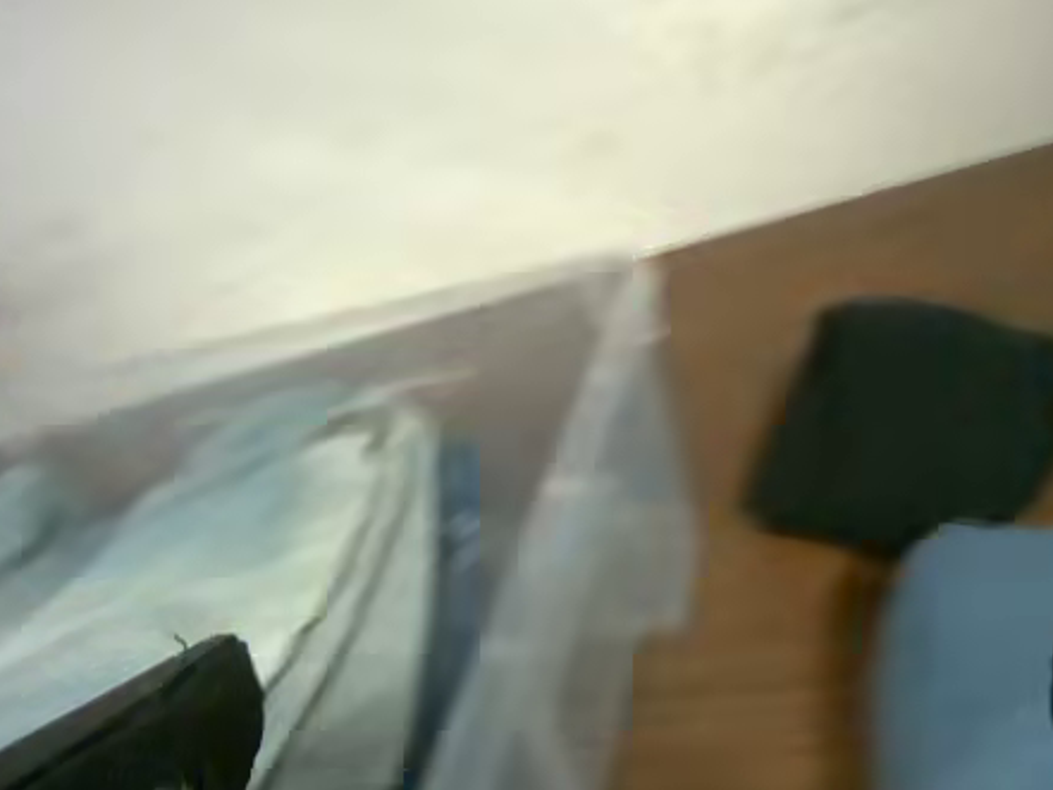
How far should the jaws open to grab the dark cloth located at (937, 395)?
The breadth of the dark cloth located at (937, 395) is about 105 millimeters.
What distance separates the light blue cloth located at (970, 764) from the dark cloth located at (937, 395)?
The distance separating the light blue cloth located at (970, 764) and the dark cloth located at (937, 395) is roughly 152 millimeters.
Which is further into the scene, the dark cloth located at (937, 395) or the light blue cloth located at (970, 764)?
Of the two, the dark cloth located at (937, 395) and the light blue cloth located at (970, 764), the farther is the dark cloth.
